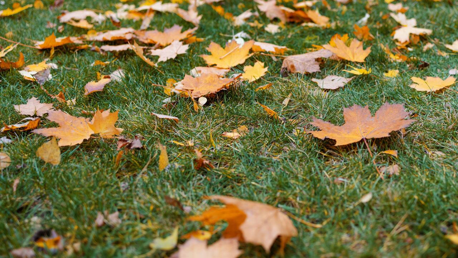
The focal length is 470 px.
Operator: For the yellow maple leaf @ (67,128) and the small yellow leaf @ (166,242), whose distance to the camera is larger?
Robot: The yellow maple leaf
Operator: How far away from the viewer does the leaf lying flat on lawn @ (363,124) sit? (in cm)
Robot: Approx. 69.5 cm
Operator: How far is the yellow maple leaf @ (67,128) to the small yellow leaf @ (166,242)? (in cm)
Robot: Approx. 27.0 cm
